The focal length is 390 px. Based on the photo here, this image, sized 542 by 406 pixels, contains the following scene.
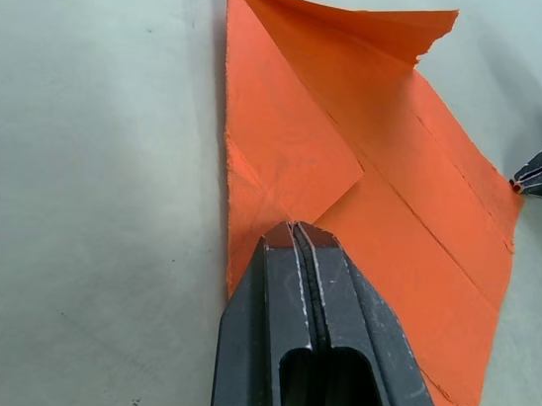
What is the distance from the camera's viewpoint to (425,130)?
0.162 metres

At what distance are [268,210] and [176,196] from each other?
24mm

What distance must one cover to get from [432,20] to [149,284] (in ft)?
0.413

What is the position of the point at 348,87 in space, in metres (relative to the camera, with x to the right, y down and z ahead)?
(0.028, -0.041, 0.141)

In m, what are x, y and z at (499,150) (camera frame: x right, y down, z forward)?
(0.112, -0.026, 0.192)

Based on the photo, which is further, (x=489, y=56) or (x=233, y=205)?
(x=489, y=56)

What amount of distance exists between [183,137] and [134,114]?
0.013 m

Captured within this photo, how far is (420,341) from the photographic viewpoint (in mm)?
113

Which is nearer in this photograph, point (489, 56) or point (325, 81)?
point (325, 81)

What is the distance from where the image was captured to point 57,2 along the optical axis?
0.323 ft

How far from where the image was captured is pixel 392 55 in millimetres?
166

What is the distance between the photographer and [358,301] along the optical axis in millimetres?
64

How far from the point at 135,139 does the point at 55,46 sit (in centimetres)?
2.9

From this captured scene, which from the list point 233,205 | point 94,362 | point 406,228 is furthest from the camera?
point 406,228

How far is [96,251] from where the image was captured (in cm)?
8.0

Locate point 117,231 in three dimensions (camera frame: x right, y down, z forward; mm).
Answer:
(-33, 6, 84)

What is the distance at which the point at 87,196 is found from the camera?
8.4 cm

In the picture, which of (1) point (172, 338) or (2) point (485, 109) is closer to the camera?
(1) point (172, 338)

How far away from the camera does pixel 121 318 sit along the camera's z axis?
7.8 cm

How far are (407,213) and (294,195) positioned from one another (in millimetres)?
46

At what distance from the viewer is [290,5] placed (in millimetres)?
133

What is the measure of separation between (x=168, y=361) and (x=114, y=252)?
0.083ft

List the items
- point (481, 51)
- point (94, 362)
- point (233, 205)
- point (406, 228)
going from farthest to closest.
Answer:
point (481, 51)
point (406, 228)
point (233, 205)
point (94, 362)
